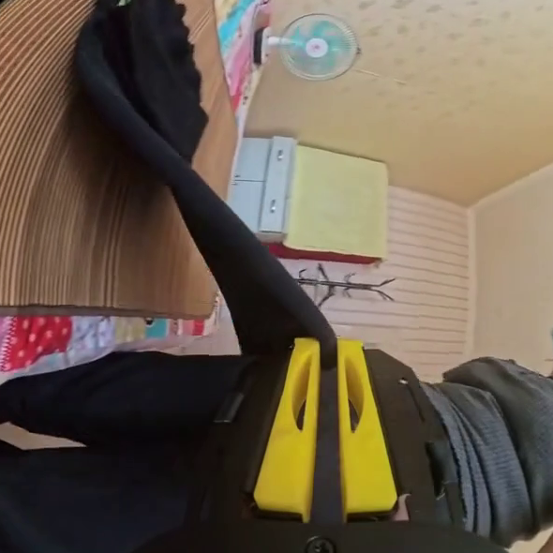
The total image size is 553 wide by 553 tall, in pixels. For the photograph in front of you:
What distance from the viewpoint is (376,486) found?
0.05 metres

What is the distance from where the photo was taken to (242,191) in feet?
6.48

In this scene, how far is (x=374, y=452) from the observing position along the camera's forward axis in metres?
0.06

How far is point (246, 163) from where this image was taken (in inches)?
79.21

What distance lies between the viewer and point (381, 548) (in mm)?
30
